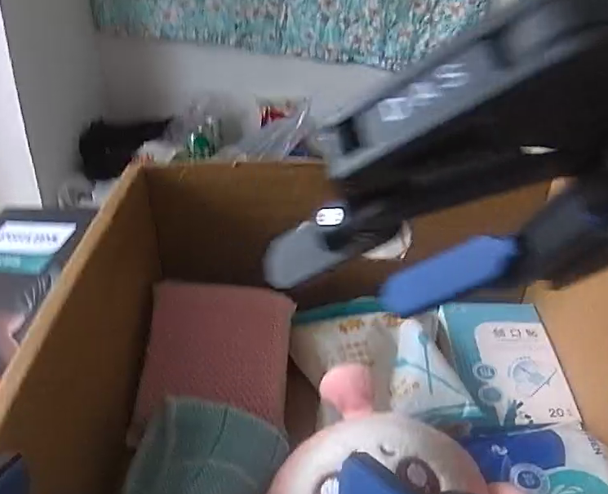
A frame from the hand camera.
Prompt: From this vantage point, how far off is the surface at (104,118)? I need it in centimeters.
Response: Roughly 205.6cm

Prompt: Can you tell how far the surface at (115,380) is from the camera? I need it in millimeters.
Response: Roughly 303mm

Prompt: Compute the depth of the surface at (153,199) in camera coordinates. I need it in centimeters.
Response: Roughly 39.2cm

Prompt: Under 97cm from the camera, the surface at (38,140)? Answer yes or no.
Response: No

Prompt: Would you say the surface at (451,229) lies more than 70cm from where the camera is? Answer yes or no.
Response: No

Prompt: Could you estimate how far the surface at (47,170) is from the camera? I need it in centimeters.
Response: Roughly 163.1cm

